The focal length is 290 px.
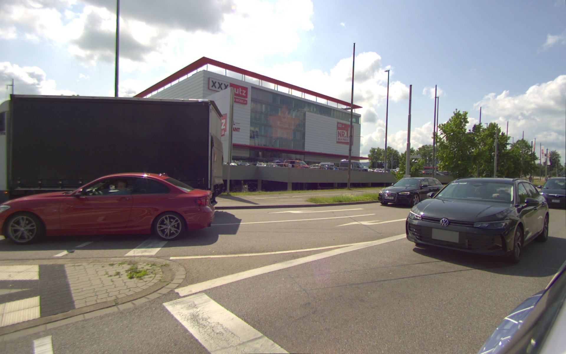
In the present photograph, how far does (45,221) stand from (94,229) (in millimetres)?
876

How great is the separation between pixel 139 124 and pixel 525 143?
86201 millimetres

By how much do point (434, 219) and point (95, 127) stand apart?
31.8ft

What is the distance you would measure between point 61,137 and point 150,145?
272 centimetres

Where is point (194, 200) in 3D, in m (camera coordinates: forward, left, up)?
(6.49, 1.88, -0.56)

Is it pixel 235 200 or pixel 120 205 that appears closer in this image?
pixel 120 205

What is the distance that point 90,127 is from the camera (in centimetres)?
924

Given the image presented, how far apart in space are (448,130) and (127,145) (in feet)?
143

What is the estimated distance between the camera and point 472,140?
40879 millimetres

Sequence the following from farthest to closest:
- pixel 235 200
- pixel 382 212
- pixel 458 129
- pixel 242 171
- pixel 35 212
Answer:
pixel 458 129 → pixel 242 171 → pixel 235 200 → pixel 382 212 → pixel 35 212

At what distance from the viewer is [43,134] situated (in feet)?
29.9

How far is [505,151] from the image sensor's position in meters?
50.9

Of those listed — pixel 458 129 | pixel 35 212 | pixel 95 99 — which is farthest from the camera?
pixel 458 129

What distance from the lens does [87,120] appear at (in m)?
9.26

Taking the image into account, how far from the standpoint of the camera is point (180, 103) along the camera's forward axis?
9.42m

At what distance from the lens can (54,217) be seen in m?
5.81

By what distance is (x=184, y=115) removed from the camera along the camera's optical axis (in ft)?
31.0

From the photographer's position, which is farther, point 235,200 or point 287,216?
point 235,200

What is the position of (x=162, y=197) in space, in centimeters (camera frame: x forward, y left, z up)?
(635, 253, -50)

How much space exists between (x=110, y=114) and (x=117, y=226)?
4715 mm

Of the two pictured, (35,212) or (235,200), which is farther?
(235,200)

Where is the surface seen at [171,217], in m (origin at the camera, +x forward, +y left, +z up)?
(6.33, 2.34, -0.91)

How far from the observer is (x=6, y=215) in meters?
5.65
